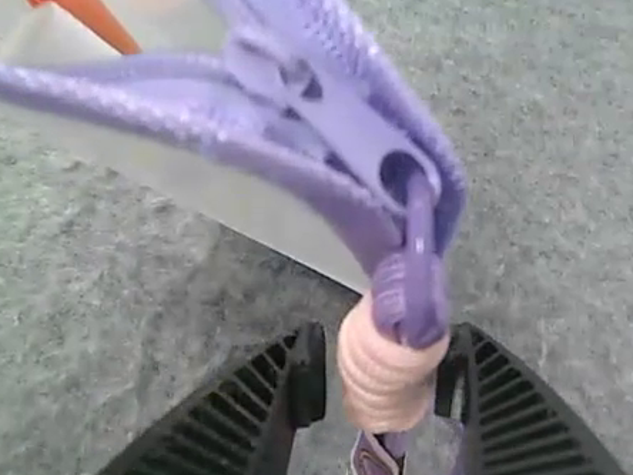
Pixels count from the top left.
Which is farther out, the point at (629, 328) or the point at (389, 12)?
[A] the point at (389, 12)
[B] the point at (629, 328)
[A] the point at (389, 12)

distance the point at (629, 328) and the point at (378, 417)
[A] 8.9 cm
[B] 2.0 cm
[C] 18.9 cm
[D] 4.2 cm
[C] 18.9 cm

I need to know: is the point at (378, 417) nearer the camera than the point at (511, 438) is?
[A] Yes
[B] No
[B] No

Can you tell how far the point at (551, 303) is from the camera?
[A] 27.0 cm
[B] 54.1 cm
[C] 108.4 cm
[D] 13.5 cm
[A] 27.0 cm

Give me the direct distance from the point at (501, 371) to the point at (389, 12).
[A] 46.5 cm
[B] 17.9 cm
[C] 28.9 cm
[D] 11.1 cm
[C] 28.9 cm

